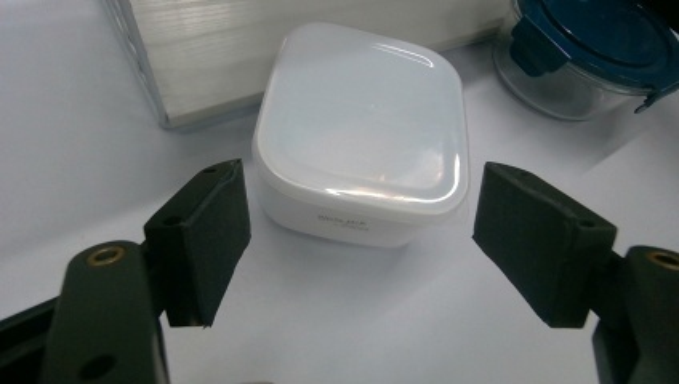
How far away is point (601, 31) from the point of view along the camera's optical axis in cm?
27.3

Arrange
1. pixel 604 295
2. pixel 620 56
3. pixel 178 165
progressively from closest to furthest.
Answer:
pixel 604 295 < pixel 178 165 < pixel 620 56

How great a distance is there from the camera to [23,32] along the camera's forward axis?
23.9cm

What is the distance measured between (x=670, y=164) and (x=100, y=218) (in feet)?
1.539

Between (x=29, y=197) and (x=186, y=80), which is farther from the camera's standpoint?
(x=186, y=80)

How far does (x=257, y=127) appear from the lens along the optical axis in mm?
169

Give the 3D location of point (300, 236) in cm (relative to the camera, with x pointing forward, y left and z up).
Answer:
(21.2, 2.4, -2.7)

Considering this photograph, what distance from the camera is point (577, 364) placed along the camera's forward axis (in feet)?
0.695

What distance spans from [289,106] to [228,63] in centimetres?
10.0

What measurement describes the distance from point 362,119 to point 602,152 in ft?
0.862

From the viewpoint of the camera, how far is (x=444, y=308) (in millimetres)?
210

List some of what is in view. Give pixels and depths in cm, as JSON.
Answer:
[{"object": "white square lidded container", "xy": [361, 136], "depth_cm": 17.8}, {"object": "dark blue clip lid", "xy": [593, 40], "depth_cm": 26.3}]

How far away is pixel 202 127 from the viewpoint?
9.22 inches

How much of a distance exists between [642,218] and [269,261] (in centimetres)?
30.5

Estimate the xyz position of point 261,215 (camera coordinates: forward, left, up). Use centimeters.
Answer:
(21.4, 4.8, -1.4)

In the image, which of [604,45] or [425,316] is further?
[604,45]

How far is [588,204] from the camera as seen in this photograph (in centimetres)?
28.0

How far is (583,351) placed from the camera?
0.217m
